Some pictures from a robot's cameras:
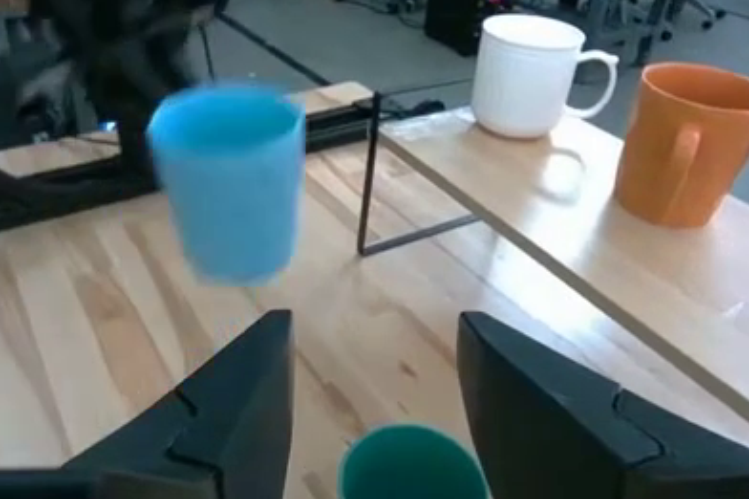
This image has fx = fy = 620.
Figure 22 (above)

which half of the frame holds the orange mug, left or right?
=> right
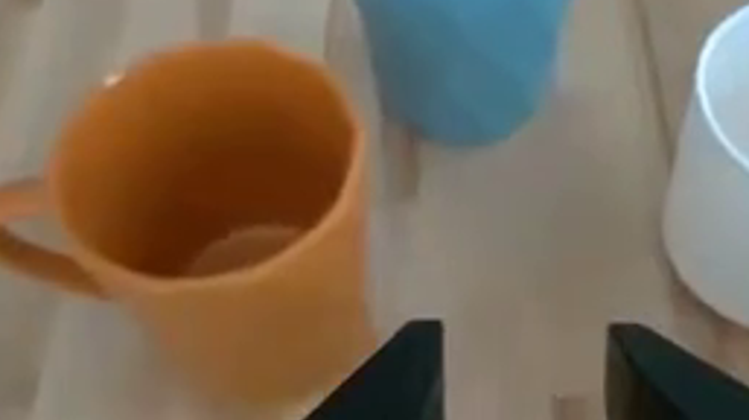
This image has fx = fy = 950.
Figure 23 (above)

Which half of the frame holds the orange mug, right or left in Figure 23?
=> left
